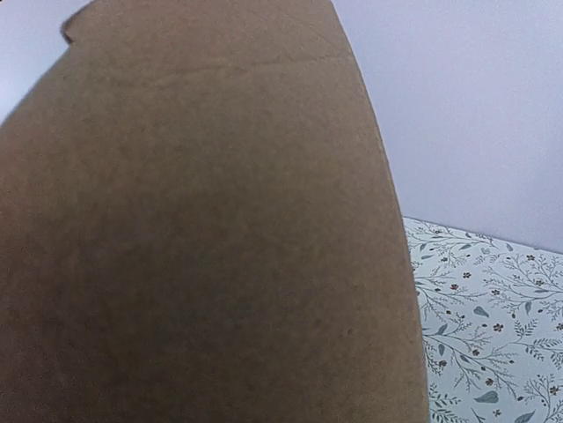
Looking through the camera, pixel (482, 140) is about 0.484 meters away.
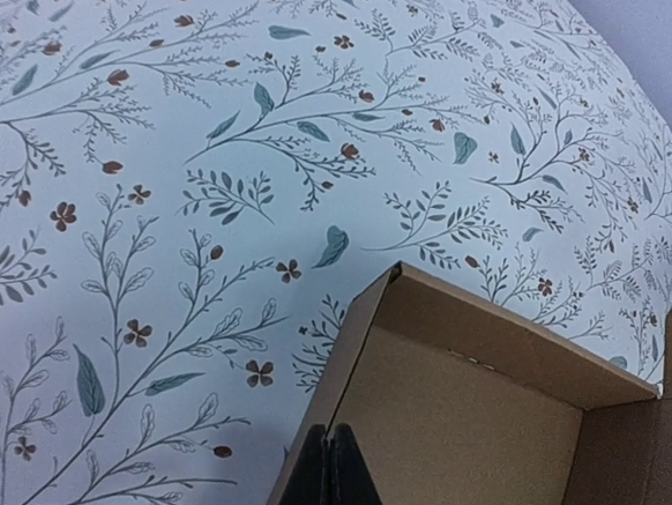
Looking through the camera, pixel (620, 388) is about 0.171 meters away.
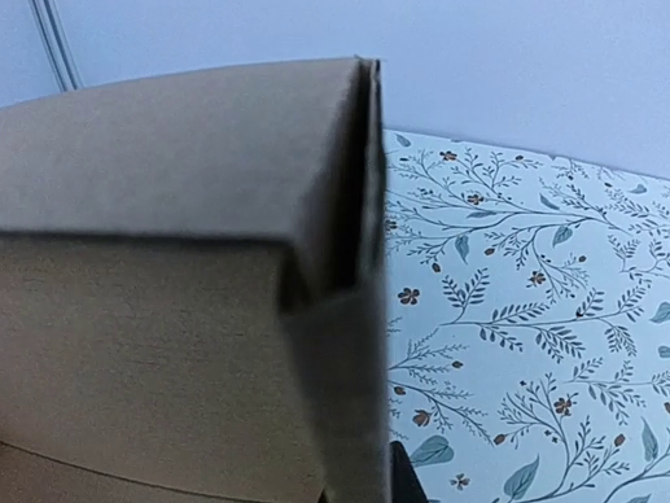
Looking through the camera, pixel (665, 209) is about 0.369 meters away.
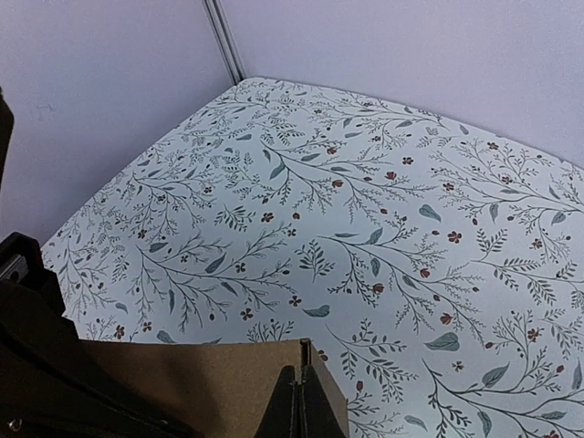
Looking through the camera, pixel (464, 267) is about 0.296 meters away.
